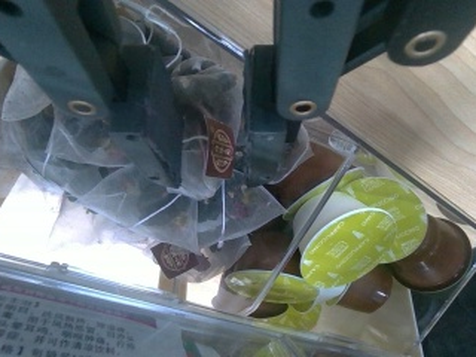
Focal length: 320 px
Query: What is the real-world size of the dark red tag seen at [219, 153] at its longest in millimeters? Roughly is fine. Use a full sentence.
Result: From one end to the other, the dark red tag seen at [219, 153] is roughly 17 mm.
